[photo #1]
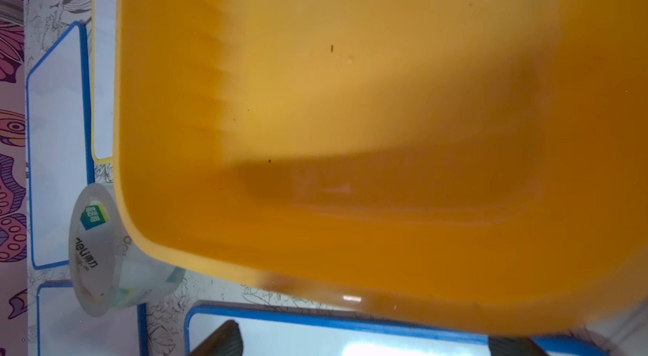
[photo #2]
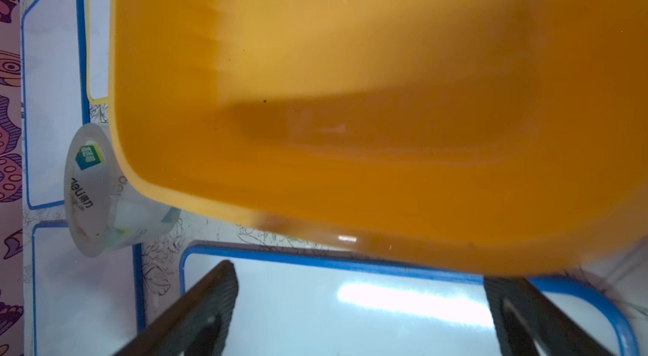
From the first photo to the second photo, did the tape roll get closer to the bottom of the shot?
No
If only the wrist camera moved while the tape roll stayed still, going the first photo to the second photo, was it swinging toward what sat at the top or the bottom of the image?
The bottom
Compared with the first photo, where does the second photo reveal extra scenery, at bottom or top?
Bottom
